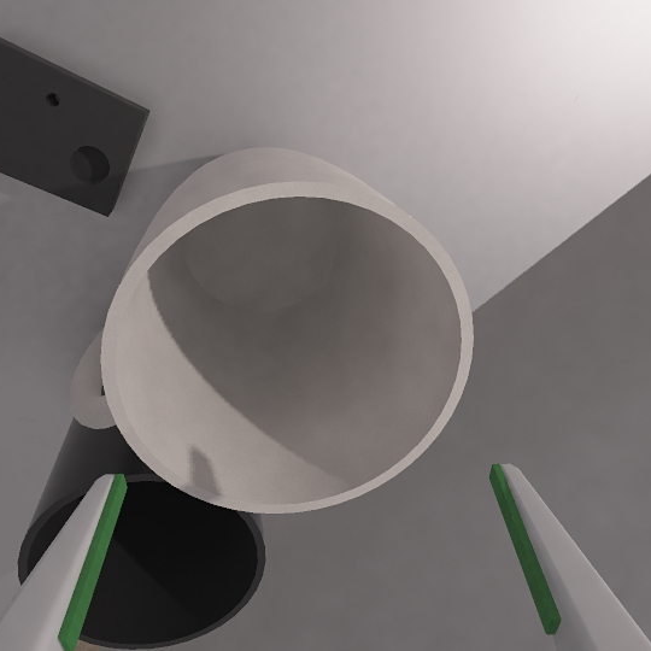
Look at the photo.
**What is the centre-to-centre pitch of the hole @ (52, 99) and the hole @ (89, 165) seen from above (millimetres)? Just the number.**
26

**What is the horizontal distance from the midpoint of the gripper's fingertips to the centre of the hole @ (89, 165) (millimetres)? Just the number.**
83

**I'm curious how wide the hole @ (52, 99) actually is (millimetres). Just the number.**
5

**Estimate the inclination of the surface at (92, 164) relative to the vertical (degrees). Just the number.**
90

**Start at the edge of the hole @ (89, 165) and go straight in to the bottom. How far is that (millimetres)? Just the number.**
8

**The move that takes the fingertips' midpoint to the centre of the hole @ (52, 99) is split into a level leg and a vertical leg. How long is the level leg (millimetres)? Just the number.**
106

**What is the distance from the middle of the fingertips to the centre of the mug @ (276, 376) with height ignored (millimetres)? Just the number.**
10

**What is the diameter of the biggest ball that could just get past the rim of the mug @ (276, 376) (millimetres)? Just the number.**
93

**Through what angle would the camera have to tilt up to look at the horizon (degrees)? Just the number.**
63

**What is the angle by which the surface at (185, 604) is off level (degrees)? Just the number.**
90

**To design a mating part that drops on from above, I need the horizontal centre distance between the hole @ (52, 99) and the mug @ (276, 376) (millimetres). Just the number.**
101

